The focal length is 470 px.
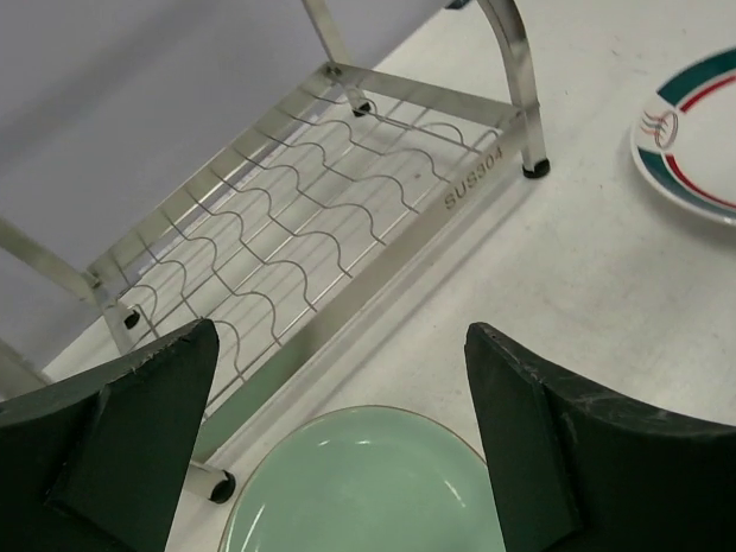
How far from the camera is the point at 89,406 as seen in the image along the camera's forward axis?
0.267 ft

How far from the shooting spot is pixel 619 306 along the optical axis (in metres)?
0.32

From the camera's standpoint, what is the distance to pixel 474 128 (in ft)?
1.62

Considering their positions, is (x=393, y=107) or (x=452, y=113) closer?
(x=452, y=113)

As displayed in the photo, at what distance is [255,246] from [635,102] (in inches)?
15.70

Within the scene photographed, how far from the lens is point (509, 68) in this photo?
344 millimetres

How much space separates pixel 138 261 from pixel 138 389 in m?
0.45

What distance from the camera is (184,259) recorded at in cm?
55.5

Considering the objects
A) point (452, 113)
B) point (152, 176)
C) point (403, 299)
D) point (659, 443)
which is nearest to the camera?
point (659, 443)

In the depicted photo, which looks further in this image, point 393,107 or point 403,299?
point 393,107

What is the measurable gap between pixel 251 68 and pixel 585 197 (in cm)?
42.5

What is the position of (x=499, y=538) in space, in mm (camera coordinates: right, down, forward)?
(72, 145, 256)

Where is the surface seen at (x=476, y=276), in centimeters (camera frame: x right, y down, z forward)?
(8.8, 0.0, 38.3)

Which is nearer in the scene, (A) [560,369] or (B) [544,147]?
(A) [560,369]

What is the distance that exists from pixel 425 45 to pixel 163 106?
1.148ft

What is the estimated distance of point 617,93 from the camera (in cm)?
44.2

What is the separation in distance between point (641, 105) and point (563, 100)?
71 mm

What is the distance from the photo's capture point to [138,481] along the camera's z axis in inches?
3.87

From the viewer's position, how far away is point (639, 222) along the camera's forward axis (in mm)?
355

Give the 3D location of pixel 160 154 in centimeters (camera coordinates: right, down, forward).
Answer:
(-25.0, -14.6, 55.5)

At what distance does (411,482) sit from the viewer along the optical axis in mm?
300

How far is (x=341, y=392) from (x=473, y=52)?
0.45m

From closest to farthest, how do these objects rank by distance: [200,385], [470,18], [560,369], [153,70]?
1. [560,369]
2. [200,385]
3. [153,70]
4. [470,18]
